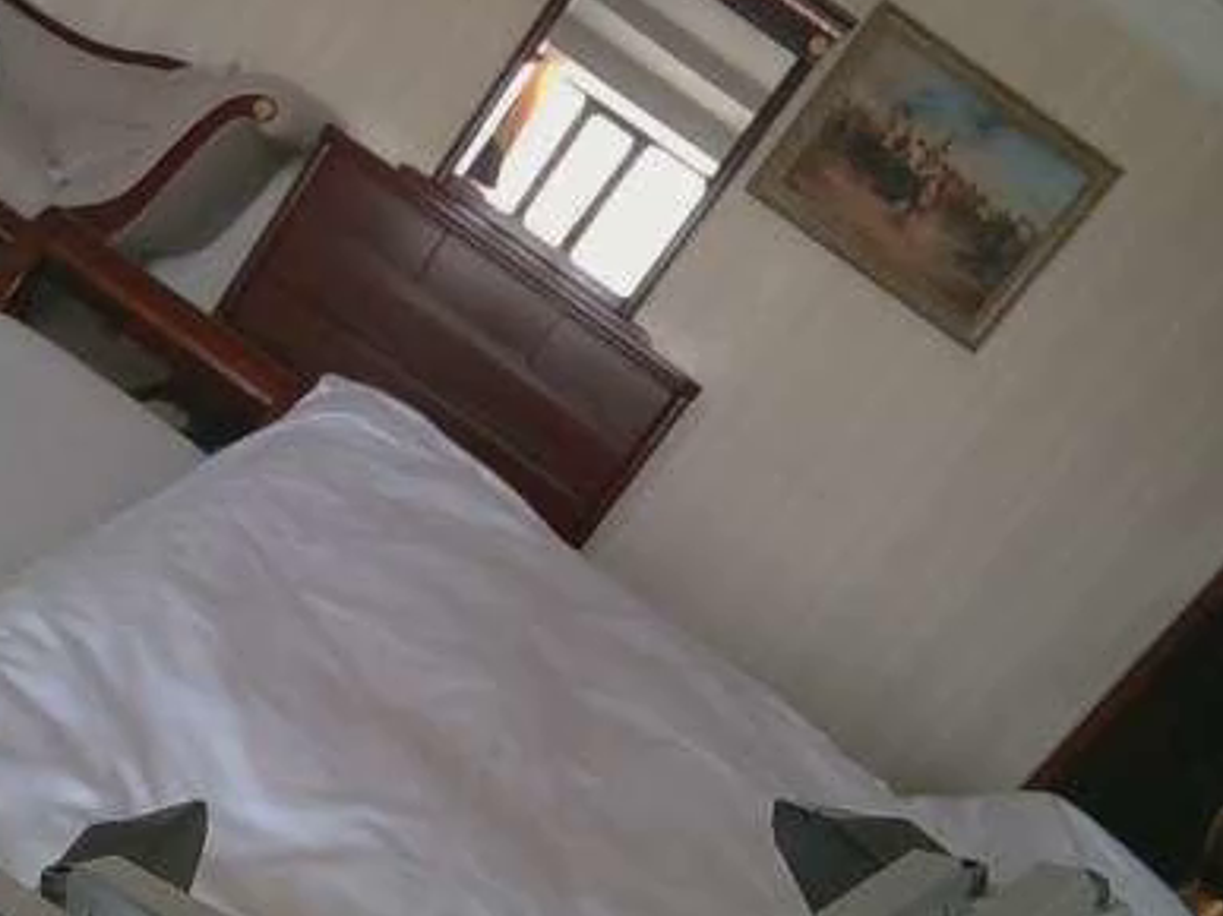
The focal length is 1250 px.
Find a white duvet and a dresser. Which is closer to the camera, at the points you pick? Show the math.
White duvet: at (437, 731), depth ≈ 89.7 cm
Dresser: at (380, 279), depth ≈ 320.6 cm
Compare the depths: 89.7 < 320.6
Closer: white duvet
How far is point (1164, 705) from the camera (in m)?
3.507
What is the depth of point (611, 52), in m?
3.410
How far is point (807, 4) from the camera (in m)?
3.306
